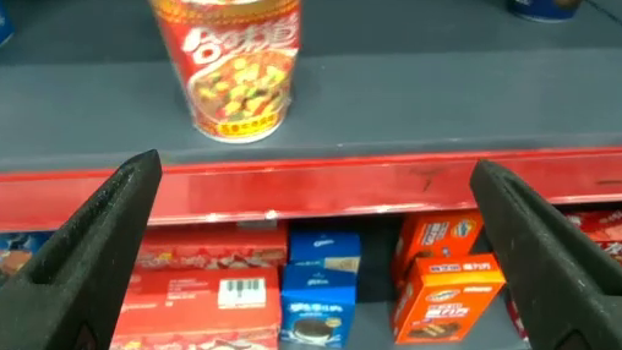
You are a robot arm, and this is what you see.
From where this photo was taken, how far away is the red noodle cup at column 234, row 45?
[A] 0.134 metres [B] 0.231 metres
[B] 0.231 metres
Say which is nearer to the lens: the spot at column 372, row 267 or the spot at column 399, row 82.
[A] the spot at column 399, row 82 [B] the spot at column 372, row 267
[A] the spot at column 399, row 82
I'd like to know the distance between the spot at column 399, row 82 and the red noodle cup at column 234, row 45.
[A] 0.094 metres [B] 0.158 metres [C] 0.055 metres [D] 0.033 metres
[B] 0.158 metres
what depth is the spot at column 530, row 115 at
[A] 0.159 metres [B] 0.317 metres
[B] 0.317 metres
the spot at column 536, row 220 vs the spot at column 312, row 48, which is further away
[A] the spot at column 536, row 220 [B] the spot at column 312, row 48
[B] the spot at column 312, row 48
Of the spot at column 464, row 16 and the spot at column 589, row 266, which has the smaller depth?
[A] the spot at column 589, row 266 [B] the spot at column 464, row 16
[A] the spot at column 589, row 266
